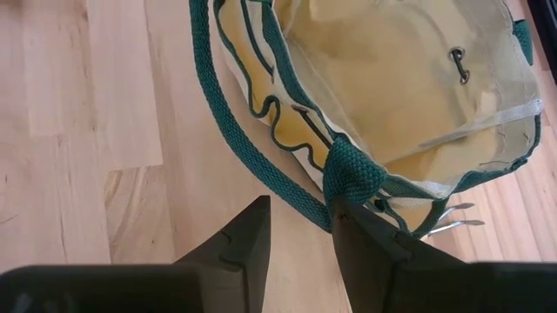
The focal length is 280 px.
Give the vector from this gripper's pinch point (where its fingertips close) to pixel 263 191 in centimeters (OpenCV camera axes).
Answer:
(-2.2, 1.1, 14.1)

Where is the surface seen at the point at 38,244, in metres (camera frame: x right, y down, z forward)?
(-0.168, 0.061, 0.197)

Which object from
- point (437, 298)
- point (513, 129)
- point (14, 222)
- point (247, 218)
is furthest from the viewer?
point (14, 222)

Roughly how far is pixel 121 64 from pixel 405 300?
262 millimetres

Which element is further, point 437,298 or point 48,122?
point 48,122

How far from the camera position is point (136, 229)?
216 millimetres

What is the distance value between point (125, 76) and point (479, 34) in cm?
26.1

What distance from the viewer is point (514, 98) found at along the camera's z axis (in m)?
0.159

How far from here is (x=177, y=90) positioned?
246mm

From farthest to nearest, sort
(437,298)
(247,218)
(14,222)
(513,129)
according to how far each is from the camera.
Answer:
(14,222), (513,129), (247,218), (437,298)

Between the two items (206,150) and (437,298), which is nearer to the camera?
(437,298)

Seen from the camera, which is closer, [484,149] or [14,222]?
[484,149]

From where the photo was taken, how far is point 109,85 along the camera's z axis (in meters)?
0.231

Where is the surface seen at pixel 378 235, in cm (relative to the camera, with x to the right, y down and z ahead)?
(2.6, 2.0, 7.3)

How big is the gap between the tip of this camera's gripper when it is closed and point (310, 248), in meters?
0.156

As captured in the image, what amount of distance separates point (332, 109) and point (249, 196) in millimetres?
108

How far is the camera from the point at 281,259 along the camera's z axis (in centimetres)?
24.2

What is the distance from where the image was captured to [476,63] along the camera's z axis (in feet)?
0.575

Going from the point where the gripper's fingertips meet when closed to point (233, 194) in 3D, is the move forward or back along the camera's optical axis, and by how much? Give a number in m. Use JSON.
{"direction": "forward", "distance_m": 0.133}

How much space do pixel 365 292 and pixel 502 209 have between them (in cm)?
34.4

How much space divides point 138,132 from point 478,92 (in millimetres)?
246

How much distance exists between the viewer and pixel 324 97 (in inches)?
10.16

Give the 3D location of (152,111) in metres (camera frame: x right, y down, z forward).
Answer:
(-0.104, -0.039, 0.237)

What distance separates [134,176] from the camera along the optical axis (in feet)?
0.733

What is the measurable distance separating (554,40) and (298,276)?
48.1cm

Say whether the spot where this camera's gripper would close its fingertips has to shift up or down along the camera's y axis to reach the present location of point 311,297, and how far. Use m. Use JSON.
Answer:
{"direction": "down", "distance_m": 0.102}

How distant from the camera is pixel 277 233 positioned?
24.6 centimetres
